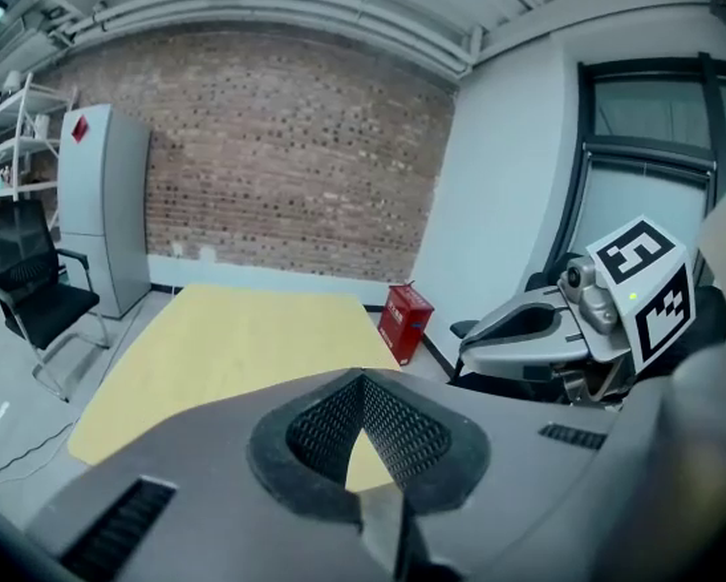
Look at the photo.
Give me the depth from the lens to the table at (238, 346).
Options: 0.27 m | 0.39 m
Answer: 0.39 m
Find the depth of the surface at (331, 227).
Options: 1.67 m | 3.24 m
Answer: 1.67 m
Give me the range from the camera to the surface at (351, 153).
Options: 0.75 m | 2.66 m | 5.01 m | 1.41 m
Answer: 1.41 m
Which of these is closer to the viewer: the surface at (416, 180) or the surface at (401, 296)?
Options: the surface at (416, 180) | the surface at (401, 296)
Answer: the surface at (401, 296)
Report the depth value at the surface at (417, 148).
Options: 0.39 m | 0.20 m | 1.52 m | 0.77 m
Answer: 1.52 m
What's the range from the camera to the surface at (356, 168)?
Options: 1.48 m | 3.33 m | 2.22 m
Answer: 1.48 m
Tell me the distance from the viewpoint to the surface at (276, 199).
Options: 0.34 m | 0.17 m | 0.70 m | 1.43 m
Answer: 1.43 m
